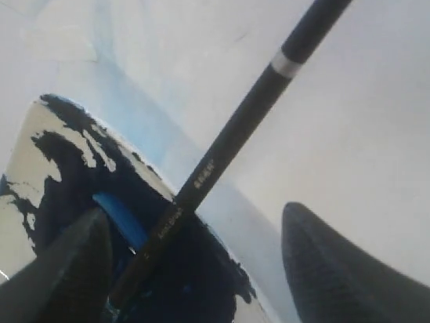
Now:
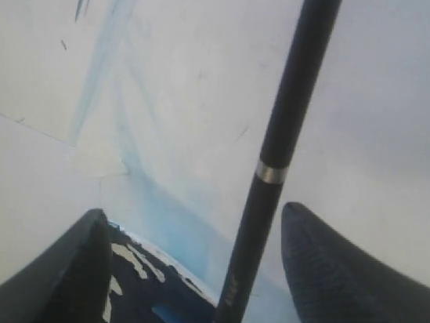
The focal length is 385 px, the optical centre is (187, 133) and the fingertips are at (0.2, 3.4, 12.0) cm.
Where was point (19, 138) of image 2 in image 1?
out of view
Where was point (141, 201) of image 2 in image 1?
[105, 91]
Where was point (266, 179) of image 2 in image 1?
[279, 71]
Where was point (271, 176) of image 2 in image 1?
[284, 69]
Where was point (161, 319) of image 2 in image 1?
[102, 207]
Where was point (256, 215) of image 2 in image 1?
[255, 106]
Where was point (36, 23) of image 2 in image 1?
out of view
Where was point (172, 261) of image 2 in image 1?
[136, 149]
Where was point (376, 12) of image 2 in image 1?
out of view
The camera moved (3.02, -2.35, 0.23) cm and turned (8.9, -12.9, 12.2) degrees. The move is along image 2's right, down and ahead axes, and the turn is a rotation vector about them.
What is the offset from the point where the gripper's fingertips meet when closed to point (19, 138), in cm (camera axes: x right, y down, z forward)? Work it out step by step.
Same point in image 1: out of view, so can't triangulate
Depth by eye ≈ 31.9 cm
Right of the camera ≈ -13.7 cm
Down from the camera ≈ 0.4 cm
Offset = (right, down, depth) − fingertips = (-13.7, 0.4, 31.9) − (0.2, 3.4, 12.0) = (-13.9, -3.0, 19.9) cm
Between the fingers? no
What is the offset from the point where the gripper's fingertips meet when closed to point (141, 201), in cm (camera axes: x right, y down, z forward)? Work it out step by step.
Same point in image 1: (105, 91)
Lens distortion: small
Without the rotation = (105, 91) rotated by (-8.9, 12.9, -12.2) degrees = (192, 160)
Parallax in x = 192 − 141 = 51 px
Pixels from centre = 192 − 187 = 5 px
Depth = (focal length × move right − pixels from centre × move ahead) ÷ parallax = (385 × 3.02 − 5 × 0.23) ÷ 51 = (1162.7 − 1.15) ÷ 51 = 1161.55 ÷ 51 = 22.8 cm
Right of the camera = (x − centre x) × depth ÷ focal length = (141 − 187) × 22.8 ÷ 385 = -2.7 cm
Down from the camera = (y − centre y) × depth ÷ focal length = (201 − 133) × 22.8 ÷ 385 = 4.0 cm
Offset = (right, down, depth) − fingertips = (-2.7, 4.0, 22.8) − (0.2, 3.4, 12.0) = (-2.9, 0.6, 10.8) cm
Between the fingers? no
